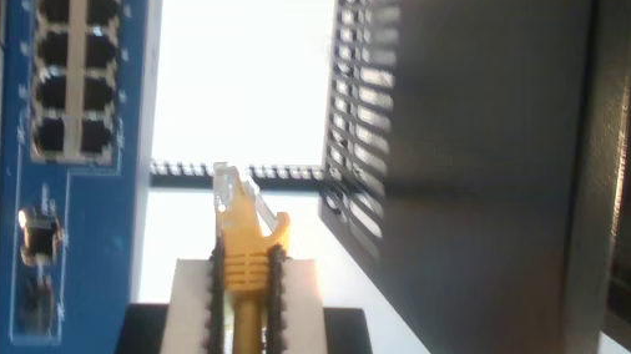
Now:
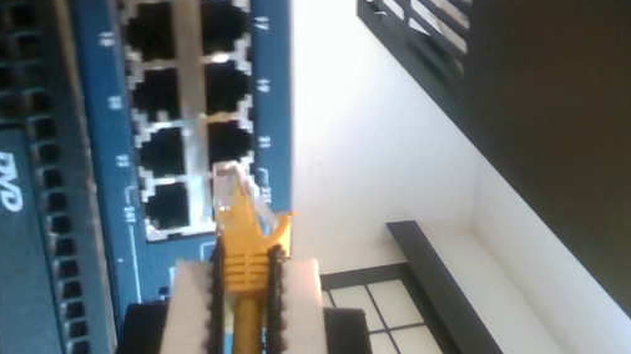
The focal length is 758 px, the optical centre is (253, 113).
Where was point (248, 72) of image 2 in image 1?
[116, 48]
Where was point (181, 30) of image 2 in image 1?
[74, 9]
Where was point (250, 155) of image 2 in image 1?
[111, 109]
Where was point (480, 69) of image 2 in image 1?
[391, 230]
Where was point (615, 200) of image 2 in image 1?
[463, 305]
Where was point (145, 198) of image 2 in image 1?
[34, 127]
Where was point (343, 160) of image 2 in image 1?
out of view
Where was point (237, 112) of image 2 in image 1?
[105, 75]
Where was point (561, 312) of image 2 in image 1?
out of view
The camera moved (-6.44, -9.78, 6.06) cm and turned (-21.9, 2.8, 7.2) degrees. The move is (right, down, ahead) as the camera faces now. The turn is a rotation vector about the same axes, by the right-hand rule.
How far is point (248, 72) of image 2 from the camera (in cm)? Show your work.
Same point in image 1: (116, 48)
Lens distortion: small
Without the rotation = (116, 48) rotated by (21.9, -2.8, -7.2) degrees = (32, -248)
Parallax in y = -248 − 72 = -320 px
Pixels from centre = -248 − 113 = -361 px
Depth = (focal length × move down − pixels from centre × move ahead) / parallax = (758 × (-9.78) − (-361) × 6.06) / (-320) = (-7413.24 − (-2187.66)) / (-320) = -5225.58 / (-320) = 16.3 cm
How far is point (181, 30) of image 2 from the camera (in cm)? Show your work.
Same point in image 1: (74, 9)
Lens distortion: small
Without the rotation = (74, 9) rotated by (21.9, -2.8, -7.2) degrees = (-27, -291)
Parallax in y = -291 − 30 = -321 px
Pixels from centre = -291 − 113 = -404 px
Depth = (focal length × move down − pixels from centre × move ahead) / parallax = (758 × (-9.78) − (-404) × 6.06) / (-321) = (-7413.24 − (-2448.24)) / (-321) = -4965 / (-321) = 15.5 cm
